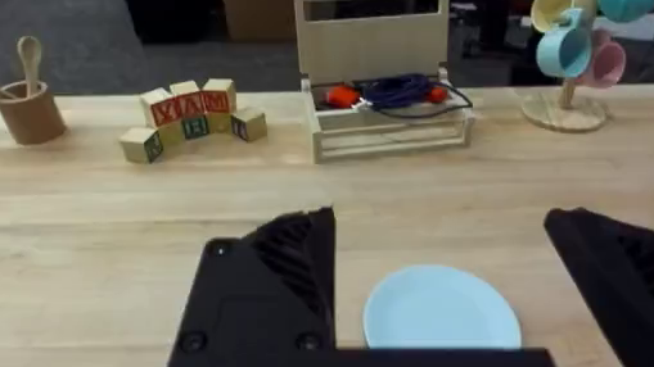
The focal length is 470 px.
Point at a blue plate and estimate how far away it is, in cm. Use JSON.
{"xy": [434, 308], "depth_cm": 36.4}
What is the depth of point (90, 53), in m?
2.892
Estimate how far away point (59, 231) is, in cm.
45.0
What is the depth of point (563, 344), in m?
0.343
